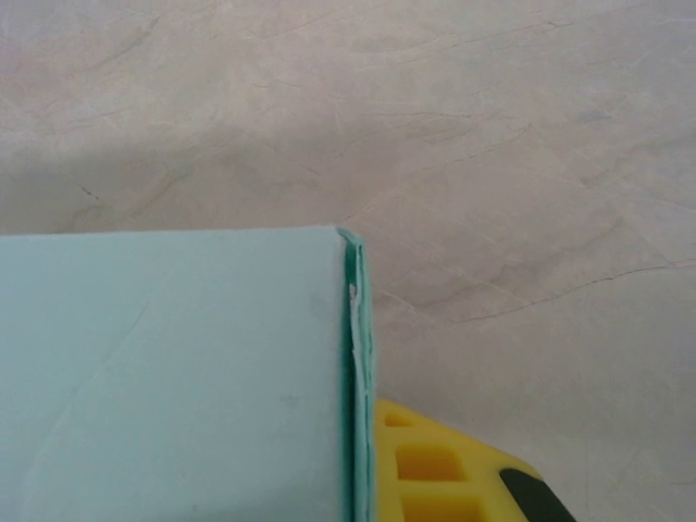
From the viewpoint of this photo, the spot at pixel x=202, y=88 is 26 centimetres away.
The spot at pixel x=73, y=100 appears at a camera distance of 29 centimetres.
In this photo, of the spot at pixel x=458, y=344 and the spot at pixel x=41, y=121, the one closer to the camera is the spot at pixel x=458, y=344.
Of the spot at pixel x=649, y=154 and the spot at pixel x=36, y=171, the one nearer the lens is the spot at pixel x=649, y=154.
The camera sees the spot at pixel x=558, y=438 at a depth of 15 centimetres.
